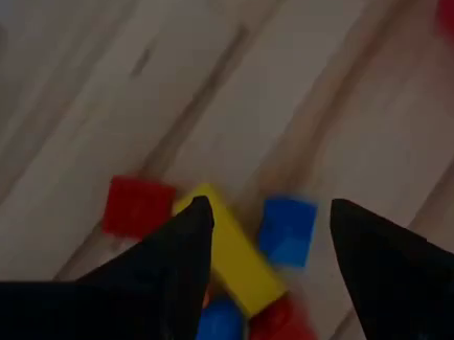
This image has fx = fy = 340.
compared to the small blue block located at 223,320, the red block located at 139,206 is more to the left in this shot.
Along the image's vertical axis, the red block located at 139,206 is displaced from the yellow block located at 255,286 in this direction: up.
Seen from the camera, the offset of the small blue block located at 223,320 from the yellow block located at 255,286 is 0.7 inches left, 0.6 inches down and 0.3 inches back.
